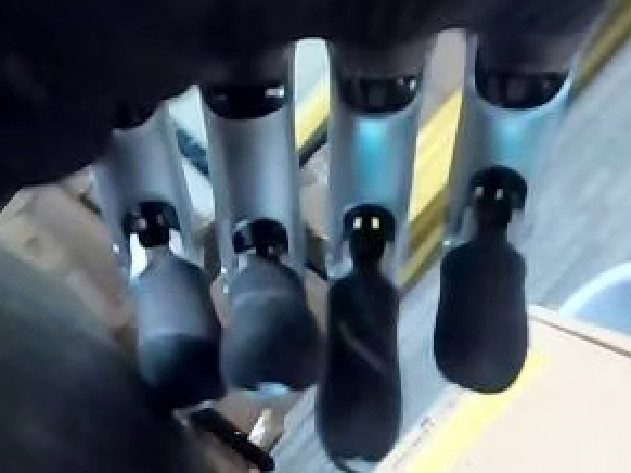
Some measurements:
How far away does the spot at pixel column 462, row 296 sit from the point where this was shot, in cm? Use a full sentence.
From the viewpoint of this photo, the spot at pixel column 462, row 296 is 12.4 centimetres away.
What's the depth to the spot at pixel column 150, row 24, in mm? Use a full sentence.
The camera is separated from the spot at pixel column 150, row 24 by 72 millimetres.
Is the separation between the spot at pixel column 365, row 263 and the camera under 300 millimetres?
yes
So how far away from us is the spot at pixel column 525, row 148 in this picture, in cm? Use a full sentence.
In camera coordinates, the spot at pixel column 525, row 148 has a depth of 12.1 centimetres.
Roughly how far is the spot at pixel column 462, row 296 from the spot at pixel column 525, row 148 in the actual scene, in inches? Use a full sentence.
The vector from the spot at pixel column 462, row 296 to the spot at pixel column 525, row 148 has a length of 1.0 inches.
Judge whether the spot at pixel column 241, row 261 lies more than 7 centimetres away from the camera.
yes
